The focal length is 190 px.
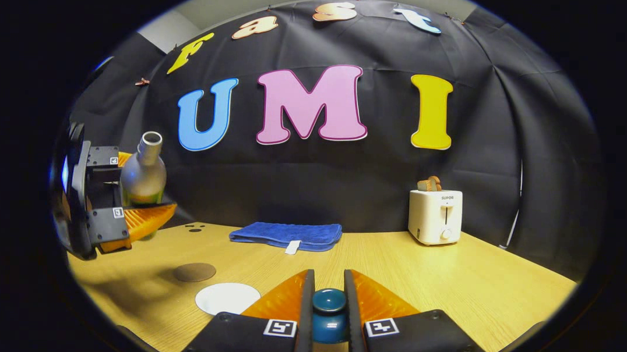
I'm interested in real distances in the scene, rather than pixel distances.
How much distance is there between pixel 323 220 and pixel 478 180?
24.20 inches

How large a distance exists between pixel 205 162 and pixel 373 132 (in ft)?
2.197

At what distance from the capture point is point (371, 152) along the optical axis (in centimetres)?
59.6

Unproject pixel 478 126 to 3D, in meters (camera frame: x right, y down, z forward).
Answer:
(0.597, -0.229, 0.463)

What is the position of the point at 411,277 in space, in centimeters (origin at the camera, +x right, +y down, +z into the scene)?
(18.4, 21.6, 26.8)

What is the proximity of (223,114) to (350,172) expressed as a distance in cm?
54.7

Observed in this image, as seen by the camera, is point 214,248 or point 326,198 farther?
point 326,198

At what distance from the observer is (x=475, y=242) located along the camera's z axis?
35.3 centimetres

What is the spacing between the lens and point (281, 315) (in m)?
0.068

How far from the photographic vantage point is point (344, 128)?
0.592 metres

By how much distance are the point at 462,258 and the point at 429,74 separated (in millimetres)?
678

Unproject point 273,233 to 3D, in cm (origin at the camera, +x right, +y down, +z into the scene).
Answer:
(-13.9, 22.0, 59.7)

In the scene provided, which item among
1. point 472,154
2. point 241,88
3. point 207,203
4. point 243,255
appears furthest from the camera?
point 207,203

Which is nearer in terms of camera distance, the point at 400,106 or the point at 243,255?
the point at 243,255

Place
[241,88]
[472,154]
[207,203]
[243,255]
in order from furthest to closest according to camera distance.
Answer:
1. [207,203]
2. [241,88]
3. [472,154]
4. [243,255]

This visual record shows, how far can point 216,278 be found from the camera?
28.0 centimetres

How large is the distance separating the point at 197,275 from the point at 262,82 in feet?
2.294

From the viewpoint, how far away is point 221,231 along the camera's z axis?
674 mm

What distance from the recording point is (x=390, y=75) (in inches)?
20.70

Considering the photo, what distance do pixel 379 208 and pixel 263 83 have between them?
673 mm

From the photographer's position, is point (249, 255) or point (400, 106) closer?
point (249, 255)

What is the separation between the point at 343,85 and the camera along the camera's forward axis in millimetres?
562

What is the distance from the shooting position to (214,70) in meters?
0.618
